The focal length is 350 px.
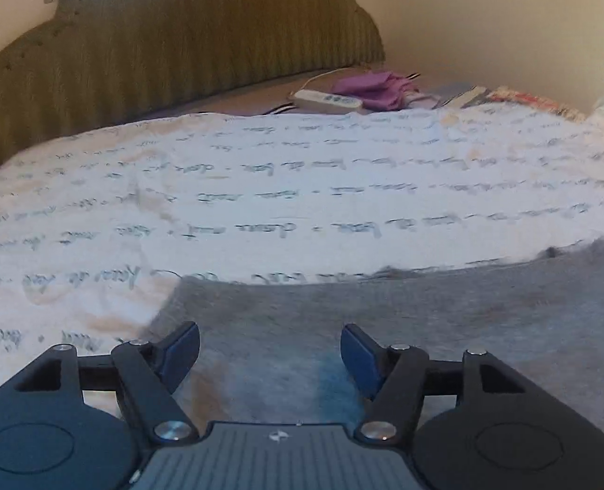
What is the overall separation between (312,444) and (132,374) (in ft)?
0.171

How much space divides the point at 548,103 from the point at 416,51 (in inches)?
38.28

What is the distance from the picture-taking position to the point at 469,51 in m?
1.508

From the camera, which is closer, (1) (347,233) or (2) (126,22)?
(1) (347,233)

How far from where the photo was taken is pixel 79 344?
179 mm

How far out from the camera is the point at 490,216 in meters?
0.308

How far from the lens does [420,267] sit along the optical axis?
248 mm

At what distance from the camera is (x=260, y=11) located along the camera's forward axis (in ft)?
3.299

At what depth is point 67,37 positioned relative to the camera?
572 millimetres

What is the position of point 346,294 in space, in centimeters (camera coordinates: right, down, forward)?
(2.8, 3.1, 21.8)

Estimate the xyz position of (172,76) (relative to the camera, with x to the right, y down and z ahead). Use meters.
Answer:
(-0.353, -0.476, 0.853)

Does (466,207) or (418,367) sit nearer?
(418,367)

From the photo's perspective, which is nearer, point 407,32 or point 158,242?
point 158,242

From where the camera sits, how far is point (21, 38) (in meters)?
0.484

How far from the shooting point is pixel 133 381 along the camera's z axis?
0.076 meters

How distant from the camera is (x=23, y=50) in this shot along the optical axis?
0.499 metres

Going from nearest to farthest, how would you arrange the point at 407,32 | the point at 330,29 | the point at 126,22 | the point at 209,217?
the point at 209,217, the point at 126,22, the point at 330,29, the point at 407,32

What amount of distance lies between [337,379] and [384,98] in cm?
80.3

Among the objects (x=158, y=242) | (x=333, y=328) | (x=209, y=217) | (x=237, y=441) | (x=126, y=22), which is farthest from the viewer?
(x=126, y=22)

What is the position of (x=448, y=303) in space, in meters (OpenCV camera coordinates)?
(0.095, 0.037, 0.212)

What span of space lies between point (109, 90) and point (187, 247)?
0.711 m

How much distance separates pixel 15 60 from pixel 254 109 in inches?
23.91

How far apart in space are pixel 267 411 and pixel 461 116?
0.630m
